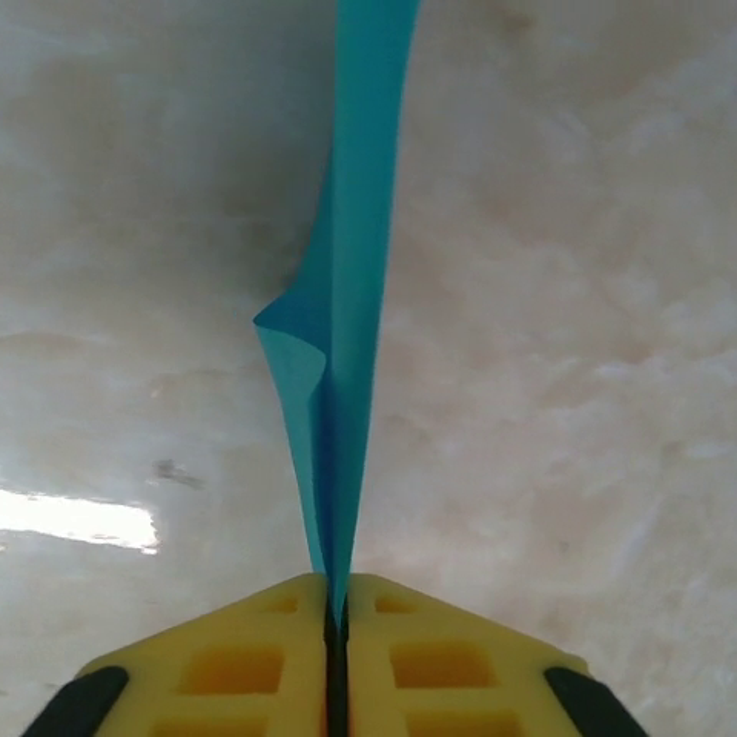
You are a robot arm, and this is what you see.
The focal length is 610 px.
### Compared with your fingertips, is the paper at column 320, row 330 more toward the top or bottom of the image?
top

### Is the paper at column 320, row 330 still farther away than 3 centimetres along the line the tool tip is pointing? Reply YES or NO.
YES

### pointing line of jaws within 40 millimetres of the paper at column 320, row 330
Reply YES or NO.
YES

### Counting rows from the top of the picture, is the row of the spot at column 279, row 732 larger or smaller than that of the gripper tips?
larger

